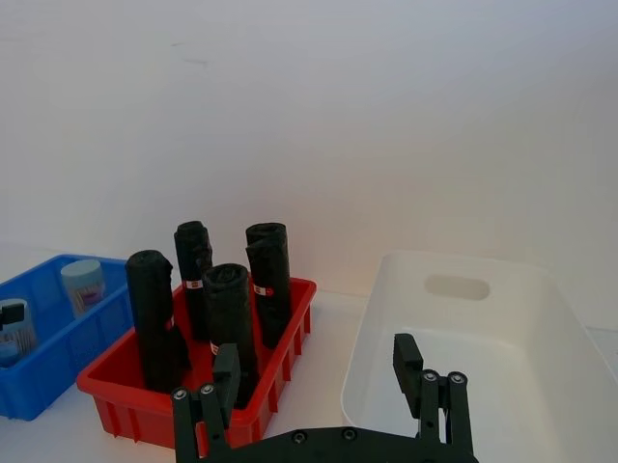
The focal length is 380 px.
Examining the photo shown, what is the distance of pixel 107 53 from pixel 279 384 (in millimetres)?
547

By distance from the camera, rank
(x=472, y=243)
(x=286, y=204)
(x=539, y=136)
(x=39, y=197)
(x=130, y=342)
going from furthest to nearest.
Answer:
1. (x=39, y=197)
2. (x=286, y=204)
3. (x=472, y=243)
4. (x=539, y=136)
5. (x=130, y=342)

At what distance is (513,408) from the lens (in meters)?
0.396

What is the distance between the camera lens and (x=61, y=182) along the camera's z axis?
0.697 metres

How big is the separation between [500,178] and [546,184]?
5.4cm

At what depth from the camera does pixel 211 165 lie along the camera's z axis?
0.600m

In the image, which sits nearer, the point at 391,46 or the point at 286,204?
the point at 391,46

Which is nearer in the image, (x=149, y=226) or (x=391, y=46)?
(x=391, y=46)

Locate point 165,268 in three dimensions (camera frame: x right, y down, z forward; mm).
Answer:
(-139, 36, 373)

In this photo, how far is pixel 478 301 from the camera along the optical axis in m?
0.484

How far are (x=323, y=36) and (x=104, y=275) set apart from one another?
0.464 meters

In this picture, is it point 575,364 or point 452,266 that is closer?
point 575,364

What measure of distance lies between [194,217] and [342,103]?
0.311 meters

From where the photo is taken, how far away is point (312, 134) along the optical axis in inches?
21.24

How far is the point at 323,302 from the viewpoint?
0.604 meters

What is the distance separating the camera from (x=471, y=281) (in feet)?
1.576

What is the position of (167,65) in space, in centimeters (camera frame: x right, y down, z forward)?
(-20.8, -24.8, 56.0)

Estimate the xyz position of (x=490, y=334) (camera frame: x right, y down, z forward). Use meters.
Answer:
(0.235, 0.132, 0.487)

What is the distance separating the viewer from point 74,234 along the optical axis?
0.738 metres

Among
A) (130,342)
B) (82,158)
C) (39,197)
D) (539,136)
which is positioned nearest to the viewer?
(130,342)

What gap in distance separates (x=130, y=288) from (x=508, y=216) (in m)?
0.466

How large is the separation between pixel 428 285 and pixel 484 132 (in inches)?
8.14

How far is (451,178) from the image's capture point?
509 millimetres
